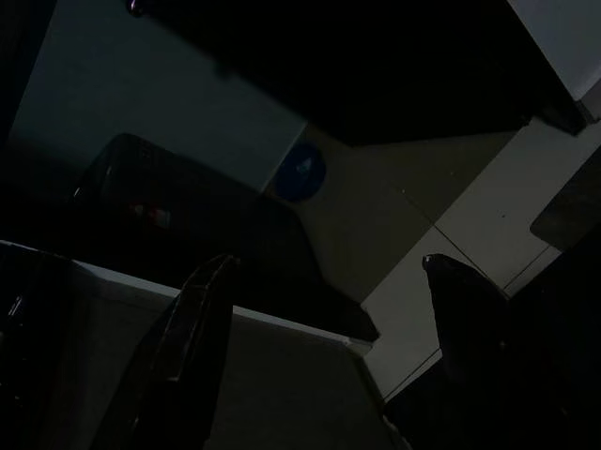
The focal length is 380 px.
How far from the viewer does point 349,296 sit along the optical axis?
1.193 metres

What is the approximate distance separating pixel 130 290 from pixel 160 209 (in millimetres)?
366

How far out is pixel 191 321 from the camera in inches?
3.01

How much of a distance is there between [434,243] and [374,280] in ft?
0.717

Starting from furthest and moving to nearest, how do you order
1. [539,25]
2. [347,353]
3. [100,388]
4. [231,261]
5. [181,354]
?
[347,353] > [539,25] > [100,388] > [231,261] > [181,354]

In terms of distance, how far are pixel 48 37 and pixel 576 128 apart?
1.513 meters

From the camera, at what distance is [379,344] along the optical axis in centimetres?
100.8

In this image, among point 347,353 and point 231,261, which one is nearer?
point 231,261

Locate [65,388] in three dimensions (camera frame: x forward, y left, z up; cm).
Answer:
(51.4, 31.8, -22.2)

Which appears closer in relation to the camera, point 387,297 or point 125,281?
point 125,281

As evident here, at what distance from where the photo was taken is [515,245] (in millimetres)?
856

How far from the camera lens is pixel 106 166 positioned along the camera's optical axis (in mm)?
1080

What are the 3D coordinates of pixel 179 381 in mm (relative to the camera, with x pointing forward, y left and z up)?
(66, 21, -27)

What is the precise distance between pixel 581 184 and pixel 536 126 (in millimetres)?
204

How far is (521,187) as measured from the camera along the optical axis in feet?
2.938

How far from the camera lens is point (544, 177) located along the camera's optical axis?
33.99 inches

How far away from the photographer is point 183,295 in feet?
0.287

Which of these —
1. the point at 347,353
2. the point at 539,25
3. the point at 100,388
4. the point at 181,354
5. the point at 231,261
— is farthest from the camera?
the point at 347,353

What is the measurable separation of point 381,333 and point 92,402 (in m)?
0.707

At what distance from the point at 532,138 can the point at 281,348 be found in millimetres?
776

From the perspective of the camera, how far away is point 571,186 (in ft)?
2.659

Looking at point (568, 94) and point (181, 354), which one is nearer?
point (181, 354)

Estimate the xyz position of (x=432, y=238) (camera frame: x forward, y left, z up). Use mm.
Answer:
(1031, -353, -40)
